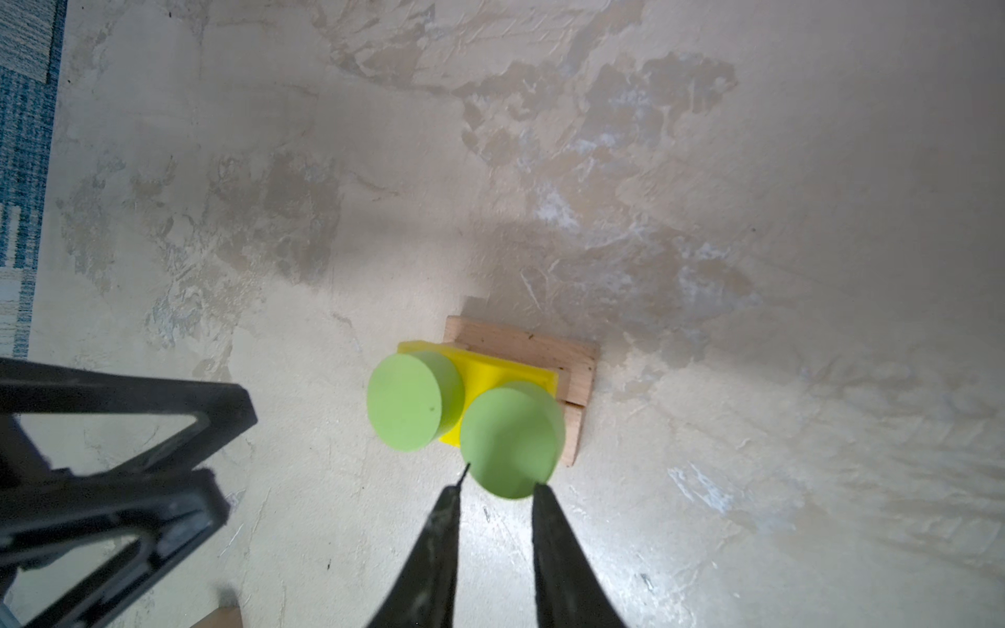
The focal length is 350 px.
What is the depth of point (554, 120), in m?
0.176
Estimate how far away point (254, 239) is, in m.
0.256
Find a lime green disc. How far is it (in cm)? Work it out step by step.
Pixel: (416, 387)
Edges: (367, 403), (462, 399)
Size in the image = sqrt((462 - 367)**2 + (403 - 399)**2) = 95 px
Real size ~ 3.3 cm
Depth = focal length * real size / size in the image = 350 * 3.3 / 95 = 12.2 cm
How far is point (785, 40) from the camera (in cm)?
14.2
